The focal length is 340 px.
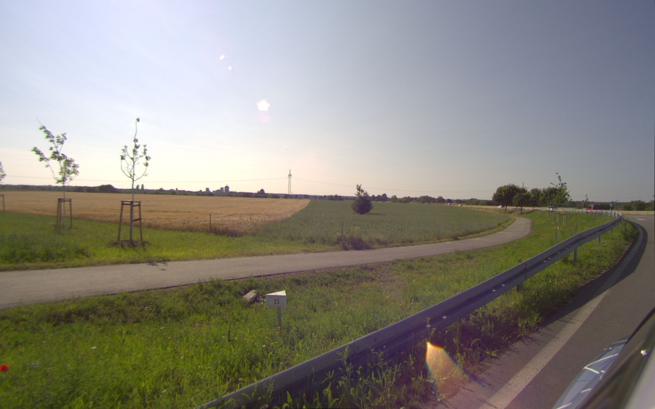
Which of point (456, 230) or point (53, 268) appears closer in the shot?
point (53, 268)

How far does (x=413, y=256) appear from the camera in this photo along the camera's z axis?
14.0 m

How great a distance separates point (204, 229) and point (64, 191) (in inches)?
358

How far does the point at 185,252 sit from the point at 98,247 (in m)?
3.41

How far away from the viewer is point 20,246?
9968mm

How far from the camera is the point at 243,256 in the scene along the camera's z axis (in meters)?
11.9

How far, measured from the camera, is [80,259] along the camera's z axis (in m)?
9.59

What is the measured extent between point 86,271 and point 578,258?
1211cm

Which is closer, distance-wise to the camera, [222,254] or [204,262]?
[204,262]

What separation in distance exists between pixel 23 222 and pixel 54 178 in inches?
182

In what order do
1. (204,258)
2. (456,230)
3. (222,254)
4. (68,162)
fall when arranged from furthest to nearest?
(456,230)
(68,162)
(222,254)
(204,258)

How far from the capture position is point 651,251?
998 centimetres

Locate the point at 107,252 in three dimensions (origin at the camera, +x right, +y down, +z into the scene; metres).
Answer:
(-6.94, 1.62, 10.92)

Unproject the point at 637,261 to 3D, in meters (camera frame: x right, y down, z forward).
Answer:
(7.77, 1.46, 8.38)

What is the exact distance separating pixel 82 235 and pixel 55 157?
658cm

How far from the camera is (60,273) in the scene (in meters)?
7.98

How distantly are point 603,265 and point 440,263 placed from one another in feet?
17.5

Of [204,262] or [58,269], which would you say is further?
[204,262]

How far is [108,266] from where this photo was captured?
9.05 metres

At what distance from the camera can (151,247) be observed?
43.3 feet

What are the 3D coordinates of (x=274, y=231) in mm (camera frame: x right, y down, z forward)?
(-2983, 1810, 20575)

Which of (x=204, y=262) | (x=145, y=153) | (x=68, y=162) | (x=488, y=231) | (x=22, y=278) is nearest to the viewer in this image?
(x=22, y=278)

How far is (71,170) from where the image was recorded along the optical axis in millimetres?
20748
